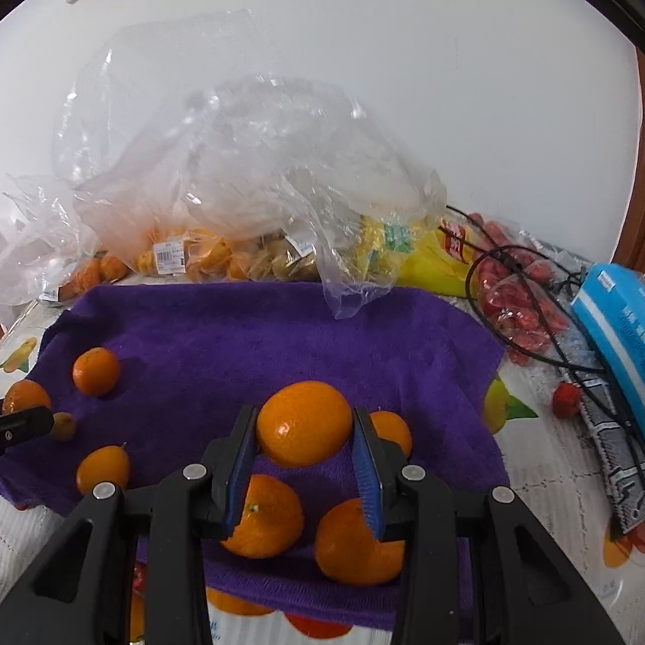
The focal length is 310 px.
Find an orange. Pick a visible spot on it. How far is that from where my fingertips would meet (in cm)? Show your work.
Where the fingertips would meet: at (306, 421), depth ≈ 12.9 cm
Orange: at (304, 421), depth ≈ 10.2 cm
Ahead = object depth - fingertip depth = 10.2 - 12.9 = -2.7 cm
Right of the fingertips ≈ -0.1 cm
Down from the fingertips ≈ -0.8 cm
Distance = sqrt(ahead^2 + right^2 + down^2) = sqrt((-2.7)^2 + (-0.1)^2 + (-0.8)^2) = 2.8 cm
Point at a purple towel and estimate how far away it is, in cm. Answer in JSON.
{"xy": [197, 350], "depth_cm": 24.1}
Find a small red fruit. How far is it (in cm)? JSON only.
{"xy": [561, 406], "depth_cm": 16.1}
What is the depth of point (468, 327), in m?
0.20
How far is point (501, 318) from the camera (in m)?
0.21
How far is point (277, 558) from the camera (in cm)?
12.6
